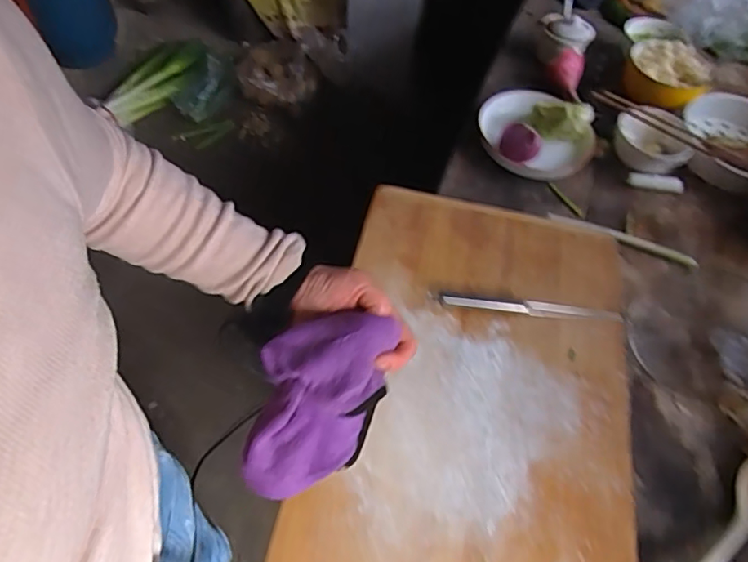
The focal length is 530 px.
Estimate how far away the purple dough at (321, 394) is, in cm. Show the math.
Opposite edges: (338, 311), (282, 500)
Real span ~ 16.3 cm
Span in pixels = sqrt((338 - 282)**2 + (500 - 311)**2) = 197 px
Distance = focal length * real span / span in pixels = 530 * 16.3 / 197 = 43.9 cm
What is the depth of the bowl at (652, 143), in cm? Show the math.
Opposite edges: (615, 122), (689, 161)
Real span ~ 14.6 cm
Span in pixels = sqrt((689 - 615)**2 + (161 - 122)**2) = 84 px
Distance = focal length * real span / span in pixels = 530 * 14.6 / 84 = 92.1 cm
